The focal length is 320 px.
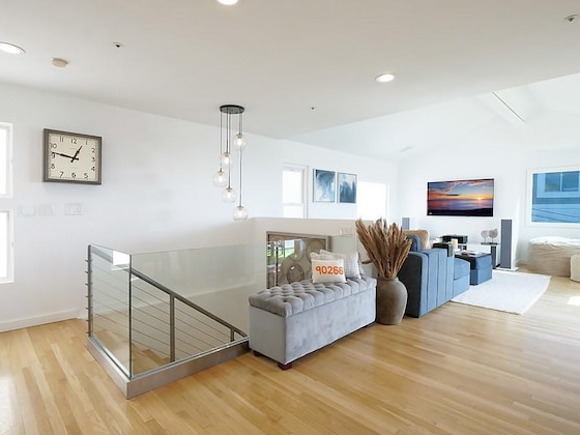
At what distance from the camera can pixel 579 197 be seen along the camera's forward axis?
6702 mm

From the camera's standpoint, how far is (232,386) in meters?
2.35

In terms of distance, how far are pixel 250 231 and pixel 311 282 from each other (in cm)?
233

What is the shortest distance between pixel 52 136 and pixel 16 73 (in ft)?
2.13

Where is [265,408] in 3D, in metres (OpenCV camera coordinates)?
(-0.16, 1.25, 2.08)

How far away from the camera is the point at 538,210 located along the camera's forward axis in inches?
283

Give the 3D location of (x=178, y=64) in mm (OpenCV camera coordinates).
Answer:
(-935, -1288, 2772)

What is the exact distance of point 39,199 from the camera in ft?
11.4

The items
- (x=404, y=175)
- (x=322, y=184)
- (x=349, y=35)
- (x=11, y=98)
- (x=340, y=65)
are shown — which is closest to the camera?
(x=349, y=35)

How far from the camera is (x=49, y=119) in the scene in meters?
3.50

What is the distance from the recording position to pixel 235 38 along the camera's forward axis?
2.33 metres

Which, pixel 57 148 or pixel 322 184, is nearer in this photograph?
pixel 57 148

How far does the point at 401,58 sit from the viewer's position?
2.59m

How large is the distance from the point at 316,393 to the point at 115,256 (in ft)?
6.08

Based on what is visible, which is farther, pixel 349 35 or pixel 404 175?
pixel 404 175

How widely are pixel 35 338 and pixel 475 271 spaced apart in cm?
604

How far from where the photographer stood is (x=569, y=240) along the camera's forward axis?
249 inches

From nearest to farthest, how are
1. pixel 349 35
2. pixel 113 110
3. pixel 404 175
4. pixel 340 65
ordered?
1. pixel 349 35
2. pixel 340 65
3. pixel 113 110
4. pixel 404 175

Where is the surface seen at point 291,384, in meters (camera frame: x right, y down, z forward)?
(0.01, 1.24, 2.37)

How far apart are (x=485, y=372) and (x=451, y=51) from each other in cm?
254

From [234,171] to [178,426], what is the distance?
376 centimetres

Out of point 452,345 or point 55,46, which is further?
point 452,345

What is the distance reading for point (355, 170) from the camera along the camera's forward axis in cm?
791
